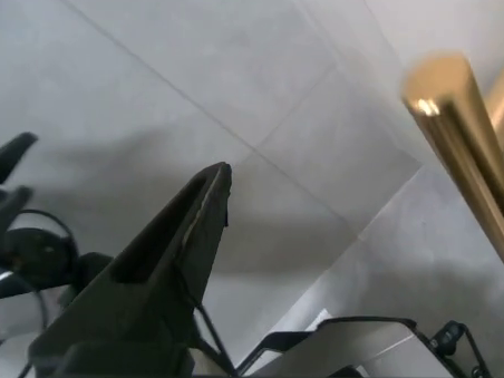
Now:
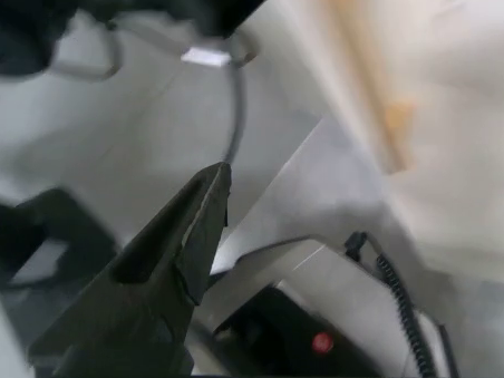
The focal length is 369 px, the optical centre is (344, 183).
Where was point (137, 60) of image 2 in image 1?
[240, 114]
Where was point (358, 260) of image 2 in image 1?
[451, 355]
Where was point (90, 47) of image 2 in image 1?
[198, 105]
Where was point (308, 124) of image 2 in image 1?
[411, 166]
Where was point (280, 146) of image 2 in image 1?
[379, 189]
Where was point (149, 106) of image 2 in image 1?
[250, 155]
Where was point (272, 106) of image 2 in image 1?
[373, 150]
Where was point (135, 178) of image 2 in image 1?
[233, 221]
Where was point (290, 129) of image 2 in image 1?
[391, 172]
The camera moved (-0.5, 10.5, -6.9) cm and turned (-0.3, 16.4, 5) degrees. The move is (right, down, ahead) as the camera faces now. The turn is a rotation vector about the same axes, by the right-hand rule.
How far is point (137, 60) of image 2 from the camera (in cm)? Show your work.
In image 1: (240, 114)
Lens distortion: small
Corrected for the turn = (240, 114) rotated by (0.3, -16.4, -5) degrees = (105, 118)
Parallax in y = 118 − 60 = 58 px
Pixels from centre = 118 − 183 = -65 px
Depth = (focal length × move down − pixels from centre × move ahead) ÷ parallax = (369 × 10.5 − (-65) × (-6.9)) ÷ 58 = (3874.5 − 448.5) ÷ 58 = 3426 ÷ 58 = 59.1 cm
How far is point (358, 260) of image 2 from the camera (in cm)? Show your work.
In image 1: (451, 355)
Lens distortion: small
Corrected for the turn = (451, 355) rotated by (0.3, -16.4, -5) degrees = (356, 340)
Parallax in y = 340 − 260 = 80 px
Pixels from centre = 340 − 183 = 157 px
Depth = (focal length × move down − pixels from centre × move ahead) ÷ parallax = (369 × 10.5 − 157 × (-6.9)) ÷ 80 = (3874.5 − (-1083.3)) ÷ 80 = 4957.8 ÷ 80 = 62.0 cm
